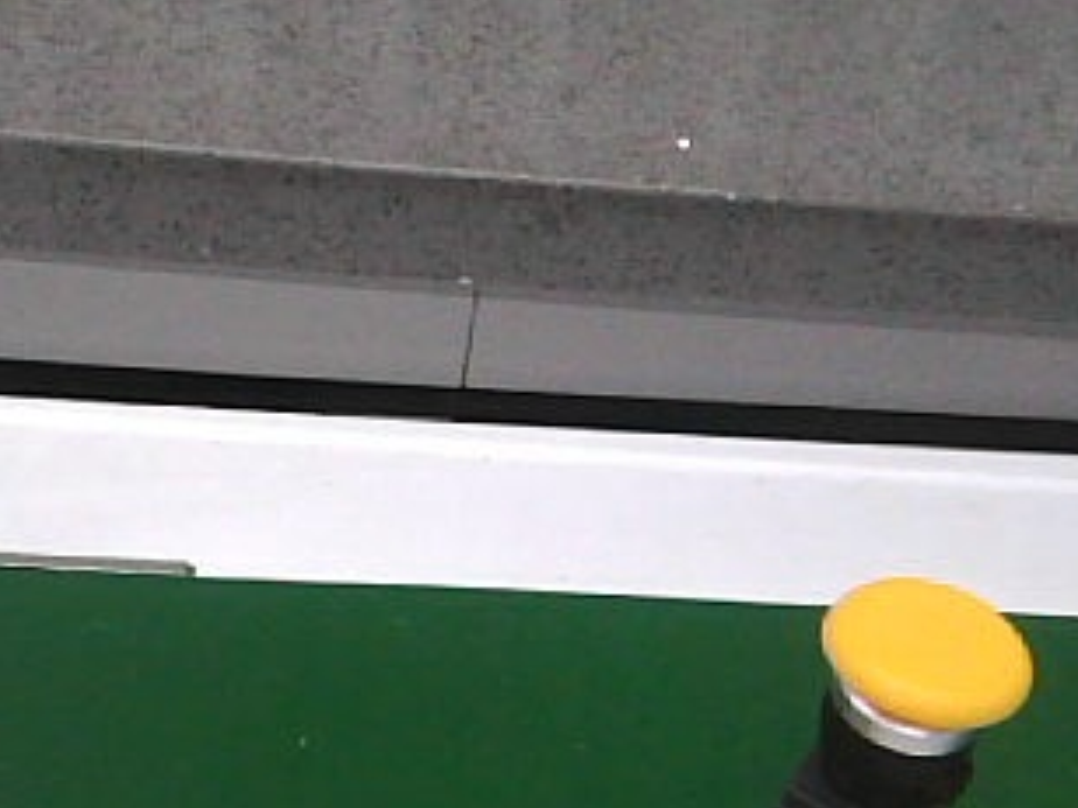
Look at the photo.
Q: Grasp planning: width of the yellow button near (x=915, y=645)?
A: 1.5 in wide.
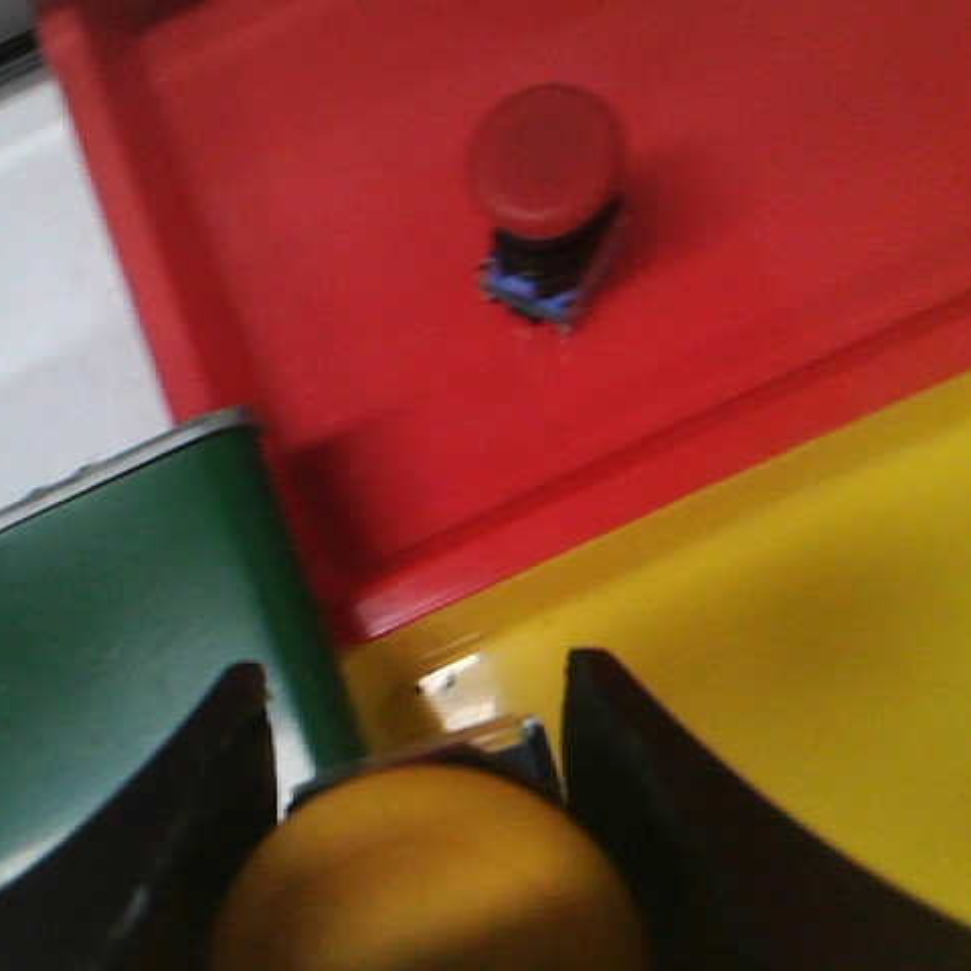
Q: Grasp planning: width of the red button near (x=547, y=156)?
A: 1.4 in wide.
